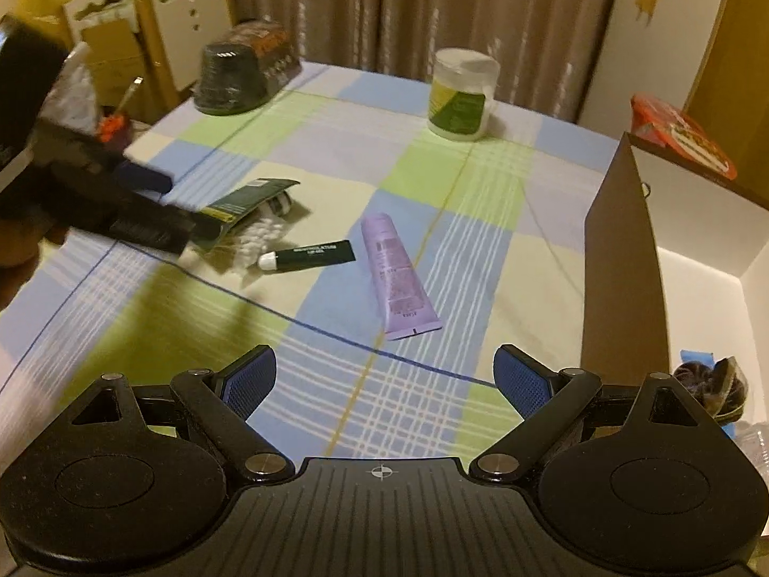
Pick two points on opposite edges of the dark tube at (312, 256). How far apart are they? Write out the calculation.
True size ≈ 8.5 cm
Edges: (255, 265), (352, 251)
Size in the image = sqrt((352 - 255)^2 + (265 - 251)^2) = 98 px
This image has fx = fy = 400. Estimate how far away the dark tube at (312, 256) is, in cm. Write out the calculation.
Distance = focal length * true size / size in the image = 400 * 8.5 / 98 = 34.7 cm
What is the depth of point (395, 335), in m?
0.296
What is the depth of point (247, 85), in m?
0.494
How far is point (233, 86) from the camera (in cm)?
48.5
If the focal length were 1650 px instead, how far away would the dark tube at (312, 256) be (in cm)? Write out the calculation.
Distance = focal length * true size / size in the image = 1650 * 8.5 / 98 = 143.1 cm
